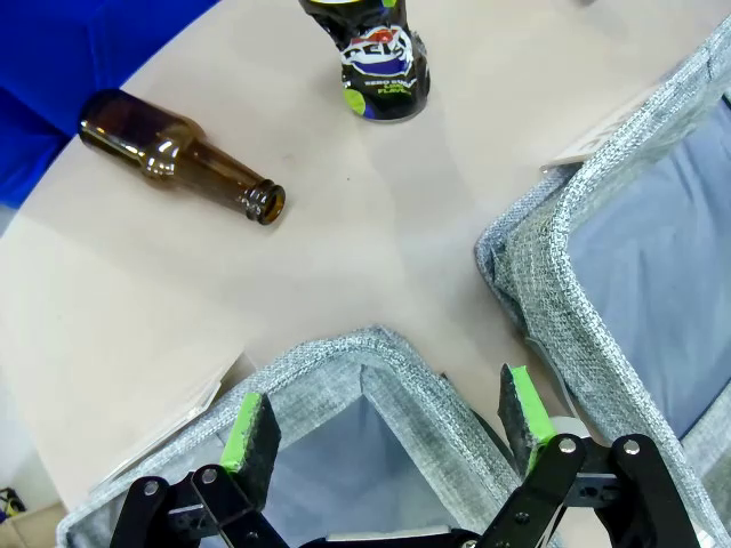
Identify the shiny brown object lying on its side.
It is an empty-looking brown glass bottle with no cap.
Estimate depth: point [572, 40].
roughly 247 millimetres
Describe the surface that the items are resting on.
The items are resting on a pale, cream-coloured tabletop with a curved edge.
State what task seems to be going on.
Sorting recyclables into bins
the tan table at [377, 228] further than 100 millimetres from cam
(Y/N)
Y
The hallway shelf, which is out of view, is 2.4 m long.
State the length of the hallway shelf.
The hallway shelf is 2.4 m long.
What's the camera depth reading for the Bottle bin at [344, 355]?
roughly 184 millimetres
